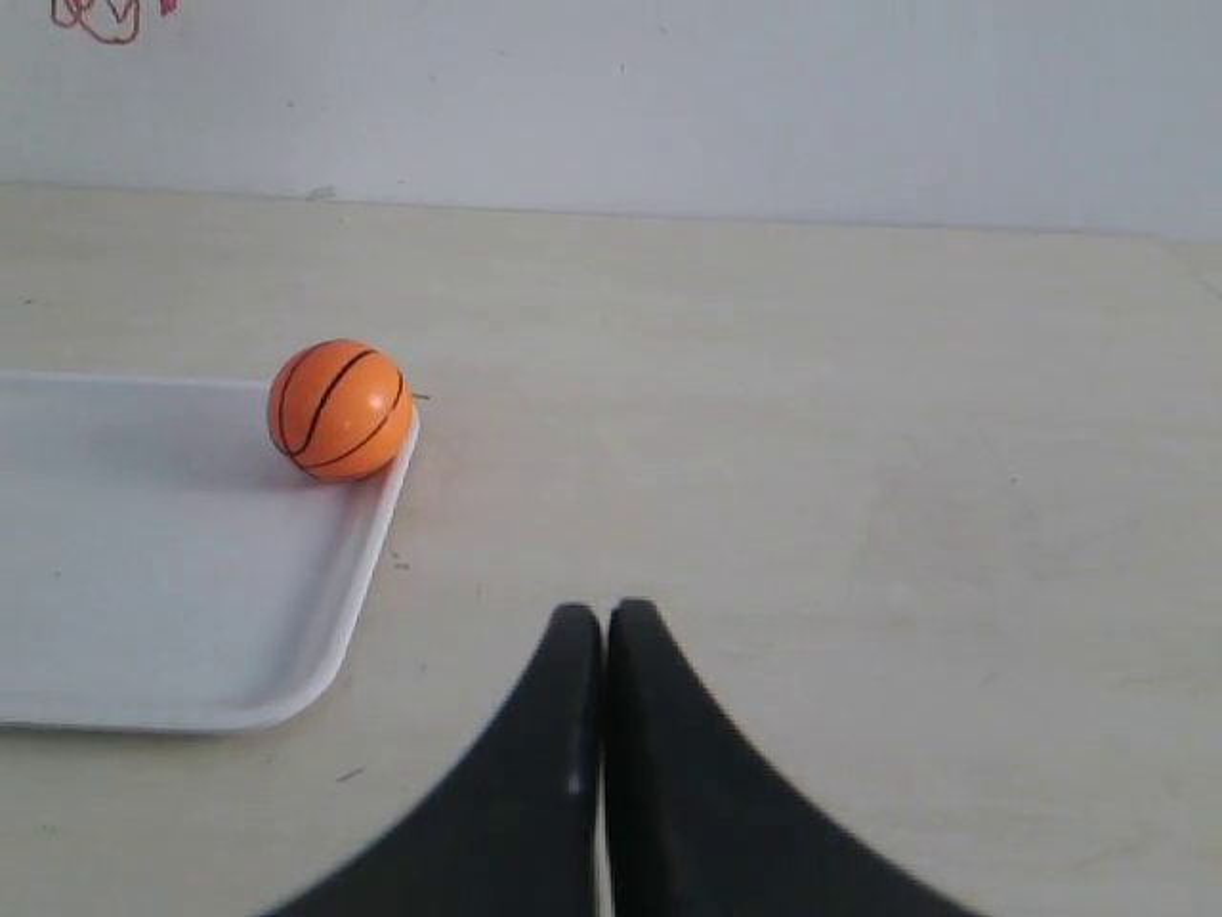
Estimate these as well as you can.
object width the orange ball (centimeters)	6
the white tray at pixel (170, 707) to the orange ball at pixel (340, 409) straight line (centimeters)	13
the white tray z-depth (centimeters)	32
